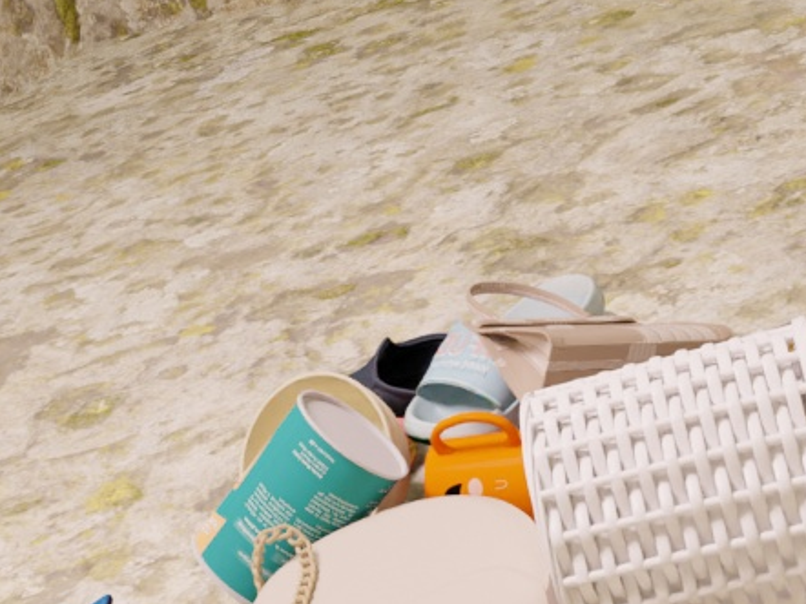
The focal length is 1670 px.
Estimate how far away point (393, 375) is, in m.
1.479
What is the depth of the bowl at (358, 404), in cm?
135.6
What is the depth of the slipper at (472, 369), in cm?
140.6
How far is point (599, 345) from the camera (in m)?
1.278
